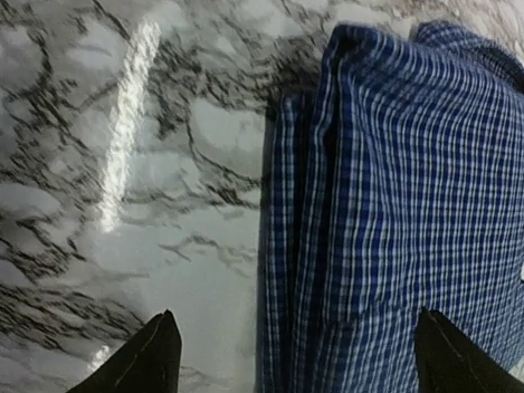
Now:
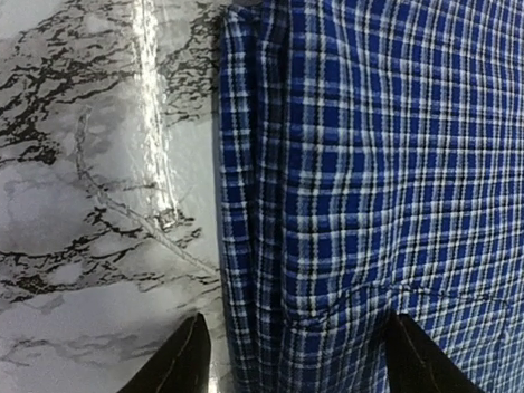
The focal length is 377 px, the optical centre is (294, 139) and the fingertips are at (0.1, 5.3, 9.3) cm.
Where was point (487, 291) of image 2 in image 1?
[456, 315]
